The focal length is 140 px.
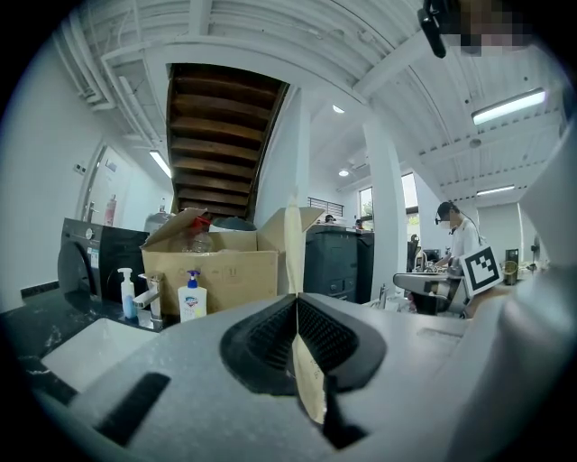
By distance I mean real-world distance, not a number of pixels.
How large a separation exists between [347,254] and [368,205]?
5.89 meters

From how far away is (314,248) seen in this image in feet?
3.41

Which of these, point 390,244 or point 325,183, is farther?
point 325,183

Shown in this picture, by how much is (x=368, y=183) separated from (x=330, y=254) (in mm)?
6289

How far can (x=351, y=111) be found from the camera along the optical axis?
3.781ft

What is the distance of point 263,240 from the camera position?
0.81m

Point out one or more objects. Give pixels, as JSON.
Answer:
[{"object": "packet", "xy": [293, 263]}, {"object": "person", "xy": [460, 239]}]

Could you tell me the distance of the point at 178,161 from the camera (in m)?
1.41

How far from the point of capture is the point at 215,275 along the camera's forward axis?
41.7 cm

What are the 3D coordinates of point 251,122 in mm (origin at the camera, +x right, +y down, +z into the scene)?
(-485, -1264, 1322)

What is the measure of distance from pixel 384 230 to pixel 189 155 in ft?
8.05

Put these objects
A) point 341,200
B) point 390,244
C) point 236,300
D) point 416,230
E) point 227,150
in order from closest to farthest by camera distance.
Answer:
point 236,300, point 390,244, point 227,150, point 416,230, point 341,200

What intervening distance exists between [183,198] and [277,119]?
1.87m

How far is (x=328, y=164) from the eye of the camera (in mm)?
5606

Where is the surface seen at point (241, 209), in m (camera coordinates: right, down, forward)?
(-0.912, -0.352, 2.325)

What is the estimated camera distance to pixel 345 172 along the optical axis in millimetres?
5770

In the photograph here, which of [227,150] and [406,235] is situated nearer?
[406,235]

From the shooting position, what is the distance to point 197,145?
1339 millimetres
